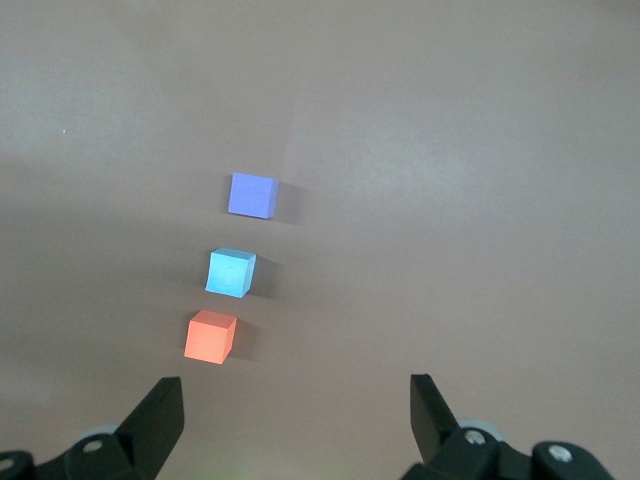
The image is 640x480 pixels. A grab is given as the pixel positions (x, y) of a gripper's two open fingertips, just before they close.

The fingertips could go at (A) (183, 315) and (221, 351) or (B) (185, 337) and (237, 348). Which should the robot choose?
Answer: B

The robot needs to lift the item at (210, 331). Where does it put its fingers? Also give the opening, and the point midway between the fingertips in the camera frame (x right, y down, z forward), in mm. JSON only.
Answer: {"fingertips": [[186, 331], [235, 353]], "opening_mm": 90, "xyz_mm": [-185, 167, 641]}

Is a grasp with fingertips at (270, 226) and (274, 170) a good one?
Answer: Yes

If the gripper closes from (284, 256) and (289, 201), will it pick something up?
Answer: No

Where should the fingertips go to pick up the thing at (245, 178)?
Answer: [[245, 168], [273, 219]]

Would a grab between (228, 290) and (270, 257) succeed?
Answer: No

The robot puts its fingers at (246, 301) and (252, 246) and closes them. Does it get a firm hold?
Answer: Yes

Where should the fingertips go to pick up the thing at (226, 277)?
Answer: [[207, 265], [258, 274]]

